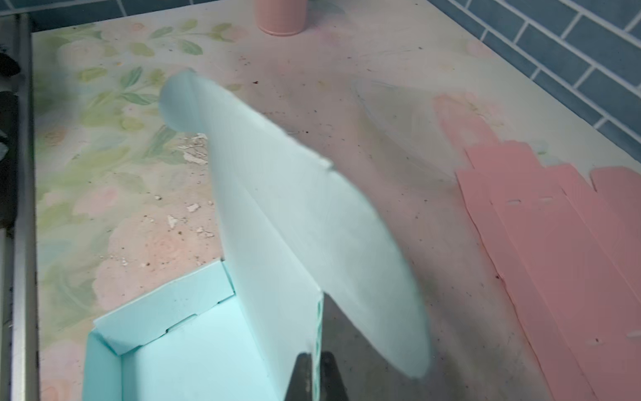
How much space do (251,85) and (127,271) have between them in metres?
0.282

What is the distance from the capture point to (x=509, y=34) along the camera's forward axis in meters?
0.530

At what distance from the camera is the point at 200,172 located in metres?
0.328

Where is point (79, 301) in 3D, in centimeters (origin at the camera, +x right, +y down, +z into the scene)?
(-21.6, 8.5, 24.4)

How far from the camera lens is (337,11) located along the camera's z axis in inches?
21.83

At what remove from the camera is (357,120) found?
39.8 cm

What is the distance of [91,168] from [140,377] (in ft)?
0.749

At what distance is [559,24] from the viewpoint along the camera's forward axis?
1.514ft

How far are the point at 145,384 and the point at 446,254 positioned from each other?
0.295m

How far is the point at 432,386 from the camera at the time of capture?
0.777 feet

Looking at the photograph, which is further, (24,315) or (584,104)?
(584,104)

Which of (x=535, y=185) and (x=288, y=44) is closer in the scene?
(x=535, y=185)

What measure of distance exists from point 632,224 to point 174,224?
0.529m

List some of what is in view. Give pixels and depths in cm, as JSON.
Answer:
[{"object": "teal paper box", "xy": [182, 378], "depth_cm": 21.5}]

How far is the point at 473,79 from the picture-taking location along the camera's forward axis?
0.476 metres

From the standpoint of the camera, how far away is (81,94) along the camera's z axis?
0.376 m

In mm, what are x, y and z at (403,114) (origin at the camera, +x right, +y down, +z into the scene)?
(120, -115, 414)
